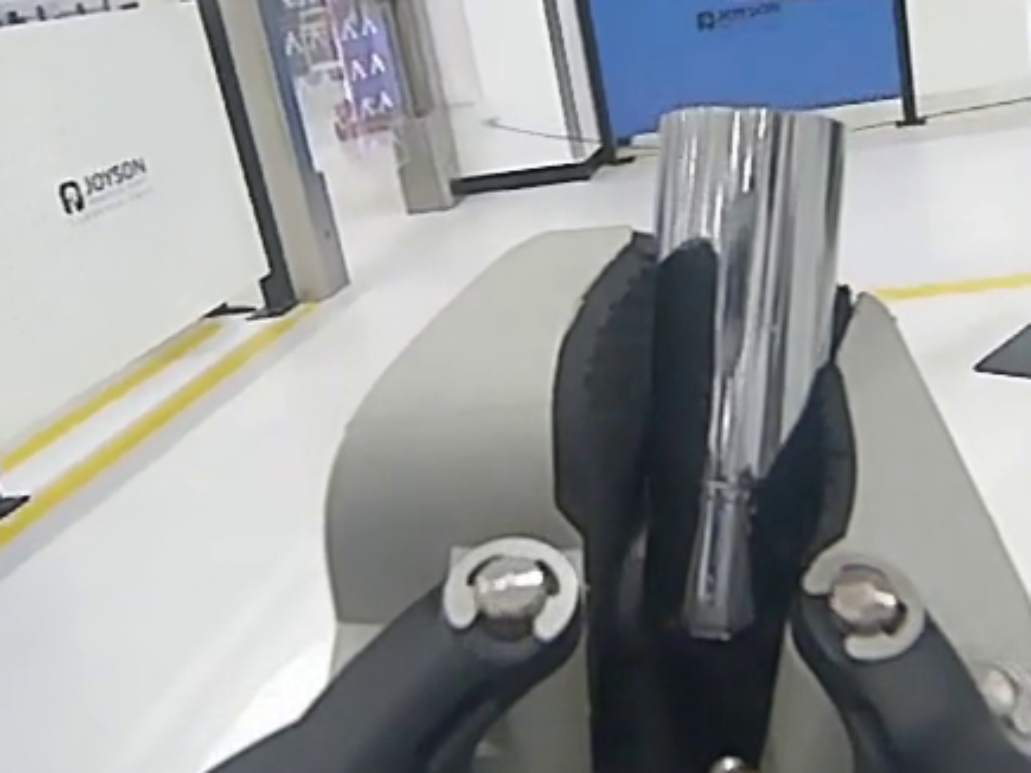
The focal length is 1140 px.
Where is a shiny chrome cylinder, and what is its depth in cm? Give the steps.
Pixel: (752, 183)
Opposite edges: (735, 633), (752, 109)
Span in the image = √((752 - 735)² + (633 - 109)²) = 524 px
Actual span ≈ 4.9 cm
Distance from the camera = focal length · actual span / span in the image = 1140 · 4.9 / 524 = 10.7 cm
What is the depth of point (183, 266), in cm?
350.8
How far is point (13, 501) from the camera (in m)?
2.63
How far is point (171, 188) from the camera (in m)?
3.46
